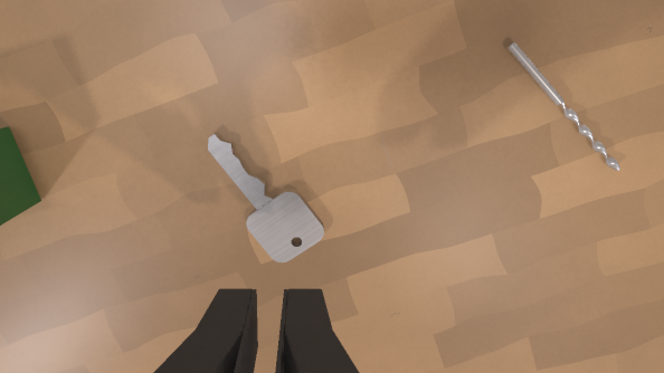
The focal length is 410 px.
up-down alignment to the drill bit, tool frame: 54 millimetres up.
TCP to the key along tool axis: 40 millimetres.
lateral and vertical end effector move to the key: 4 millimetres to the left and 14 millimetres up.
